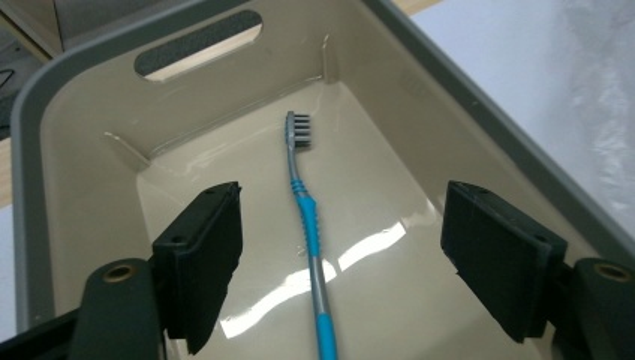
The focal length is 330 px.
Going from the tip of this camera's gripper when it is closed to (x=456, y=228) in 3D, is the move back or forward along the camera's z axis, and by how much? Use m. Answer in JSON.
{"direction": "back", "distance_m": 0.018}

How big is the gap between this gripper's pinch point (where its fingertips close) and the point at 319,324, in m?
0.088

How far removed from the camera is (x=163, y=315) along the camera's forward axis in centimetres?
6.9

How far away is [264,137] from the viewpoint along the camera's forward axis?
23.7 centimetres

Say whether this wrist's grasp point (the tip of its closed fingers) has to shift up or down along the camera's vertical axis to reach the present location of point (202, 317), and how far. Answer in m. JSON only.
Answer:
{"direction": "down", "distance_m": 0.023}

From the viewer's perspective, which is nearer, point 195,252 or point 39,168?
point 195,252

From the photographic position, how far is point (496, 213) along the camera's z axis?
7.9 cm

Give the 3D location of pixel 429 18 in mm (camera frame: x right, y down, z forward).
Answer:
(96, -139, 279)

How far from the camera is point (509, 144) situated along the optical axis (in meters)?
0.127

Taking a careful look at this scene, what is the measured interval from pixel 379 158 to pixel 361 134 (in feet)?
0.075

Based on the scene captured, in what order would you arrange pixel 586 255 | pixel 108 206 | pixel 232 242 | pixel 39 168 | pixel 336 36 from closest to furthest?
pixel 232 242 → pixel 586 255 → pixel 39 168 → pixel 108 206 → pixel 336 36

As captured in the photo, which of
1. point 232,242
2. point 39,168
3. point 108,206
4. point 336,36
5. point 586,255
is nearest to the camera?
point 232,242

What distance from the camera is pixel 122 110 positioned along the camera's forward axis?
0.671ft

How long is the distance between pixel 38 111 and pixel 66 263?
84mm

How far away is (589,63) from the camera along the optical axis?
24.0 cm

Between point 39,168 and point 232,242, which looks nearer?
point 232,242

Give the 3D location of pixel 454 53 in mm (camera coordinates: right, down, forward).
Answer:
(110, -102, 258)

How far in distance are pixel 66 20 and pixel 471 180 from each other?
188.5 cm

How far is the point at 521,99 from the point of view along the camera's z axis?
9.16 inches

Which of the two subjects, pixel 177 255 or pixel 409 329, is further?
pixel 409 329

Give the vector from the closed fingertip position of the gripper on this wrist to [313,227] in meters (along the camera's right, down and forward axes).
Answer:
(-0.012, 0.020, 0.079)

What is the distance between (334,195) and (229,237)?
0.417 ft

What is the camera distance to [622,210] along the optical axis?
0.629 ft

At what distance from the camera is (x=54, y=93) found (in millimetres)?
174

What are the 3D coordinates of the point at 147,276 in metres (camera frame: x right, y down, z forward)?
(-0.033, 0.019, 0.063)

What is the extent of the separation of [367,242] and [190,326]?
5.50 inches

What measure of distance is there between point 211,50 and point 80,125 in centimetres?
9.1
